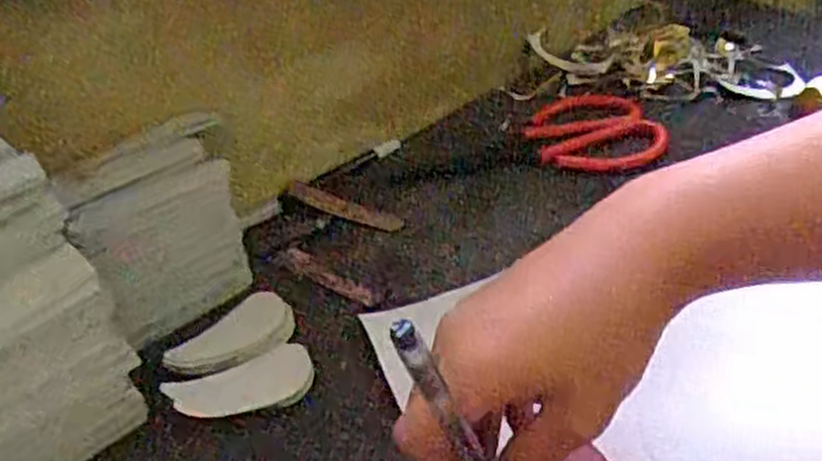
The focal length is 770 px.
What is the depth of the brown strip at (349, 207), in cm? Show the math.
Edges: (286, 187), (401, 229)
True span ≈ 8.2 cm
Apparent span = √((401 - 286)² + (229 - 187)²) = 122 px
Depth = focal length · true span / apparent span = 770 · 8.2 / 122 = 51.8 cm
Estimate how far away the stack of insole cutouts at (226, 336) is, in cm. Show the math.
Edges: (166, 368), (291, 307)
True span ≈ 7.5 cm
Apparent span = √((291 - 166)² + (368 - 307)²) = 139 px
Depth = focal length · true span / apparent span = 770 · 7.5 / 139 = 41.5 cm
